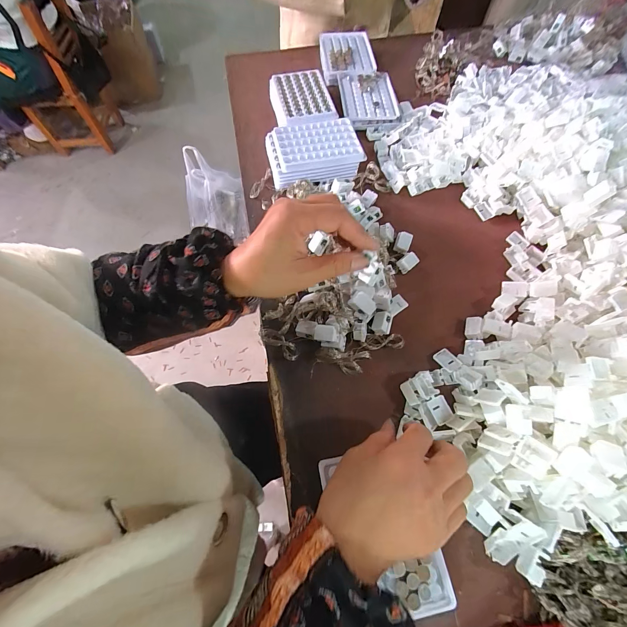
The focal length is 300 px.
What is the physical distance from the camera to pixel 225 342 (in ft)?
3.604

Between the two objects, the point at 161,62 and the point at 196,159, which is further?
the point at 161,62

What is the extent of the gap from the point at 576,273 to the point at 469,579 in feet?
1.166

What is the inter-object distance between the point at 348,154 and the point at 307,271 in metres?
0.289

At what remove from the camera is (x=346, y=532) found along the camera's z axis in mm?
203

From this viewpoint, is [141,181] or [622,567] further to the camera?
[141,181]

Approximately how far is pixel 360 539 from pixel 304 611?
0.050 meters

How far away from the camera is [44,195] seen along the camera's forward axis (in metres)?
1.554

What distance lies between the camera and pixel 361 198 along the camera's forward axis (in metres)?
0.438

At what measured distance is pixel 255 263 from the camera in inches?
9.46

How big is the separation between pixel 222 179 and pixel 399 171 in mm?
857

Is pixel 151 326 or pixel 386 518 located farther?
pixel 151 326

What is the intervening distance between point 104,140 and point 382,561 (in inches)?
76.64

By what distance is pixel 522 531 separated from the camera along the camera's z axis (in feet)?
0.863

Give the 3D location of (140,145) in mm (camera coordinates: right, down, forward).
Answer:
(-861, -839, 1495)

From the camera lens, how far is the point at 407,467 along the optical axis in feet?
0.705

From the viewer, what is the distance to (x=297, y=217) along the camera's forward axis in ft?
0.757

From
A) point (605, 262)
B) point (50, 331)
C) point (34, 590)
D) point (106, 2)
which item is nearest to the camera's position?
point (34, 590)

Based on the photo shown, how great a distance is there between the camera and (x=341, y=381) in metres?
0.352

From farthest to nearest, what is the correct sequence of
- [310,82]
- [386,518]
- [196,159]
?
[196,159] → [310,82] → [386,518]

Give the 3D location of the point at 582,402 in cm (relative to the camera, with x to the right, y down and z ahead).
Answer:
(23.3, 7.7, 26.0)

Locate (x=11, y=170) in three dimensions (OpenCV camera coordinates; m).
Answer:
(-1.479, -0.699, 1.468)
